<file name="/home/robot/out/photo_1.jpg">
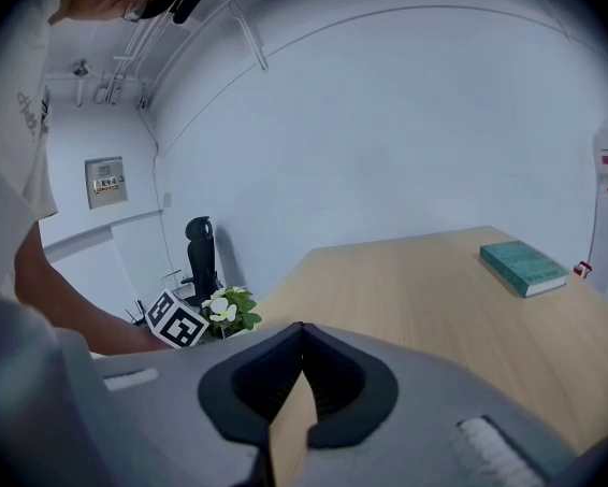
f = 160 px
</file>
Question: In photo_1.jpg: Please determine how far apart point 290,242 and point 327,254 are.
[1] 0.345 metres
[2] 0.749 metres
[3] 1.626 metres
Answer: [1]

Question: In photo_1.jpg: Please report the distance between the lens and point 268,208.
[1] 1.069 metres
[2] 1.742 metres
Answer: [1]

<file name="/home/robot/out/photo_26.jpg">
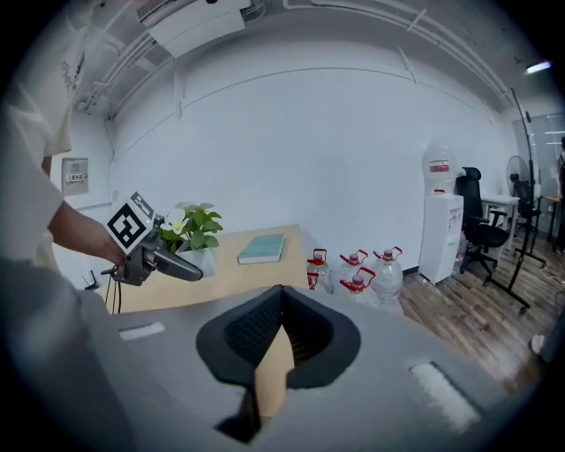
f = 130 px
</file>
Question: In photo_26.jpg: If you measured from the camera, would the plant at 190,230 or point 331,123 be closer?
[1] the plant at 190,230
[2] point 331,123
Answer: [1]

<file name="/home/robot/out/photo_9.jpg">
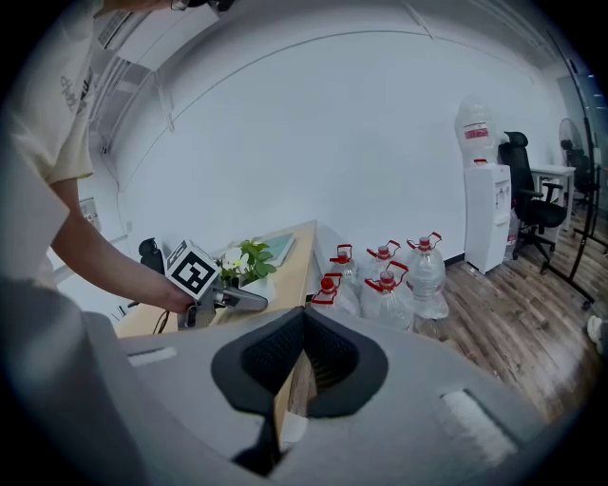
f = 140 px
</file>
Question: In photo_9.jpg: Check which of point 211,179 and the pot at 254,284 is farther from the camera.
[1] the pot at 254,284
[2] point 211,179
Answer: [2]

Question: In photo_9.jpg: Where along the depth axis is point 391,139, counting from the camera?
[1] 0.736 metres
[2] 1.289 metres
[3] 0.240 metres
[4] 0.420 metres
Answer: [1]

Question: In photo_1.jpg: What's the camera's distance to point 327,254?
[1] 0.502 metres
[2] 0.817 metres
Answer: [2]

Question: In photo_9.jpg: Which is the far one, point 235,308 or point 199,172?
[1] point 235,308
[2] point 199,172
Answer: [2]

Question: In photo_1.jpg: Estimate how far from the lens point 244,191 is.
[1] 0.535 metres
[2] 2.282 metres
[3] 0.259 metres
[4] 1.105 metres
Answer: [4]

